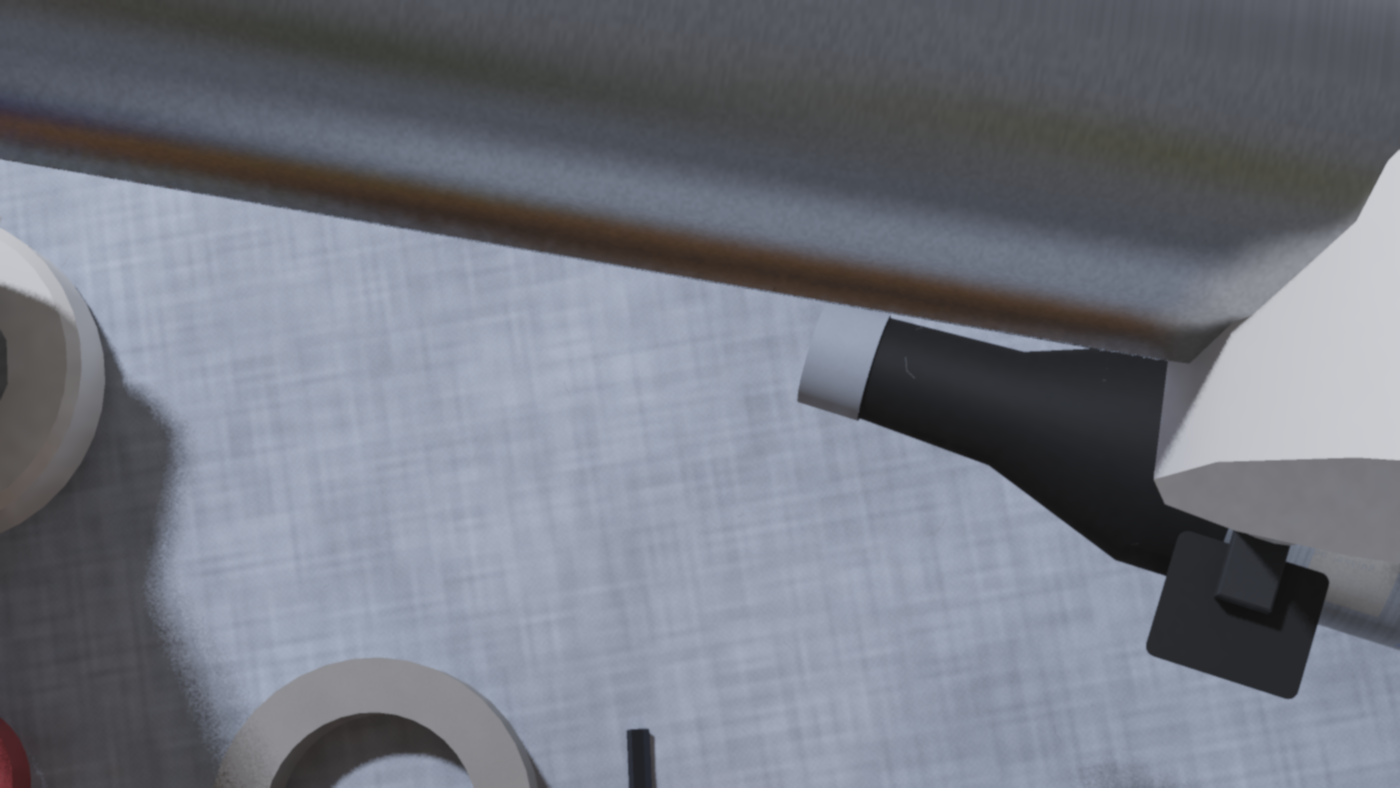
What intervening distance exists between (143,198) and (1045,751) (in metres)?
0.396

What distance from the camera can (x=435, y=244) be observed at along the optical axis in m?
0.822

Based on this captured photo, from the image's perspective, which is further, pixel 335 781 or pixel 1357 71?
pixel 335 781

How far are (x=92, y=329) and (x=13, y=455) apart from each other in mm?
59

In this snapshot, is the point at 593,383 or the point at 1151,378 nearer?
the point at 1151,378

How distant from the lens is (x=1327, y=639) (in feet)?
2.563

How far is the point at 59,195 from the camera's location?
0.832 meters

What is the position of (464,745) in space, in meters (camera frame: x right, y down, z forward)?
(-0.083, 0.124, 0.764)

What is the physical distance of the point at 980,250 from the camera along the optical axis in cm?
26.0

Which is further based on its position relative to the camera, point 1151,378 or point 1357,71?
point 1151,378

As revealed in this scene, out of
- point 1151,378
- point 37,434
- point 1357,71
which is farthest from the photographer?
point 37,434

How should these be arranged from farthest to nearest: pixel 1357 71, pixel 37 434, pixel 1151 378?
pixel 37 434 → pixel 1151 378 → pixel 1357 71

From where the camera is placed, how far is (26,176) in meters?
0.834

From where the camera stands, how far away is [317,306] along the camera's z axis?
2.688 ft

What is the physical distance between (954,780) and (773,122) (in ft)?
1.840

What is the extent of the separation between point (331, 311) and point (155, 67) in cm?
57.4

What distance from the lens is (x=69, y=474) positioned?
80.5 cm

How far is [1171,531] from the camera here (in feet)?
1.809

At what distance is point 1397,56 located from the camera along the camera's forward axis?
0.251 metres

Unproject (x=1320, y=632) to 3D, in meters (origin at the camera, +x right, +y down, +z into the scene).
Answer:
(0.223, 0.086, 0.782)

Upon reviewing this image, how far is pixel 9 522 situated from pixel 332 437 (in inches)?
4.76

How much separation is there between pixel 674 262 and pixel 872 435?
536mm

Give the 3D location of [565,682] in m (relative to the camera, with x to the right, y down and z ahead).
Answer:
(-0.049, 0.105, 0.791)
